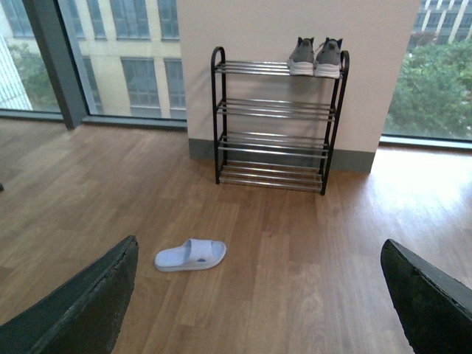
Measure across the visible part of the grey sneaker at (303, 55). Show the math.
Physical size ≈ 8.5 cm
Edges: (290, 55), (314, 56)
Size in pixels = √((314 - 290)² + (56 - 55)²) = 24 px
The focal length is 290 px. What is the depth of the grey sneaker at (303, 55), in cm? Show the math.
Depth = focal length × physical size / size in pixels = 290 × 8.5 / 24 = 102.7 cm
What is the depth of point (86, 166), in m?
1.411
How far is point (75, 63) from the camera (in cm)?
185.6
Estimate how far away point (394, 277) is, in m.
0.090
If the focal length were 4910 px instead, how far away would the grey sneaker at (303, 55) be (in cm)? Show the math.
Depth = focal length × physical size / size in pixels = 4910 × 8.5 / 24 = 1739.0 cm
